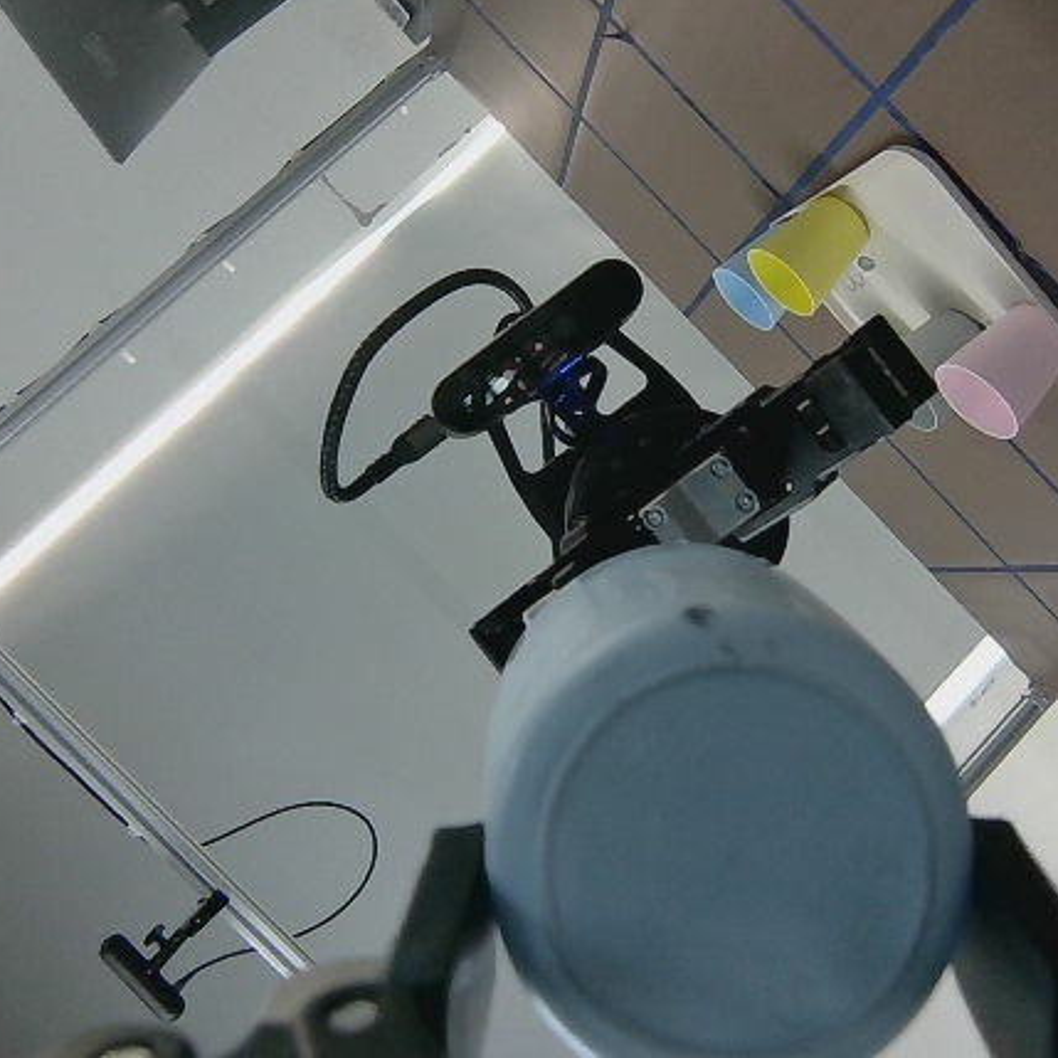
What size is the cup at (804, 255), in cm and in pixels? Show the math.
Real size ≈ 10.2 cm
Opposite edges: (768, 292), (854, 207)
Apparent size = √((854 - 768)² + (292 - 207)²) = 121 px
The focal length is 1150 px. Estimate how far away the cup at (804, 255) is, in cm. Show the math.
Depth = focal length × real size / apparent size = 1150 × 10.2 / 121 = 96.9 cm
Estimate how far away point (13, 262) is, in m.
2.562
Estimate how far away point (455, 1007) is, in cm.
11.1
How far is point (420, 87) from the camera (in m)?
1.497
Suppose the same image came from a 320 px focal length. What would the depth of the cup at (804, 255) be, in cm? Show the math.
Depth = focal length × real size / apparent size = 320 × 10.2 / 121 = 27.0 cm
